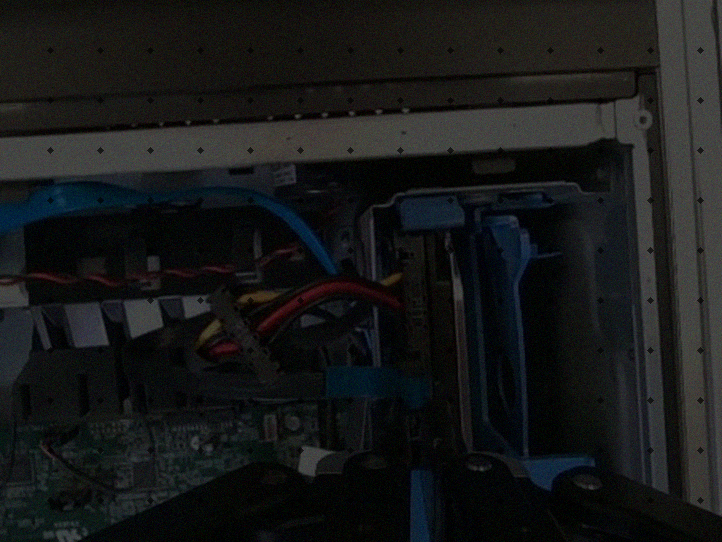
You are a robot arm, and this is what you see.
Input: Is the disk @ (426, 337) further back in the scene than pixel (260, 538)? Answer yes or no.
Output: Yes
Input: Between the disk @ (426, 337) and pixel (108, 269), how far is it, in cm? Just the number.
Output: 11.8
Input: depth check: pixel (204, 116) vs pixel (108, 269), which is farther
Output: pixel (108, 269)
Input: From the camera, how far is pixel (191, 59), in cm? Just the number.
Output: 15.1
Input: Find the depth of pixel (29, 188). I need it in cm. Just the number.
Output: 15.9
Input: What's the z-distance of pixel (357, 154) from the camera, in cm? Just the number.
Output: 15.6
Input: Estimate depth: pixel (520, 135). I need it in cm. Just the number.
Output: 15.7
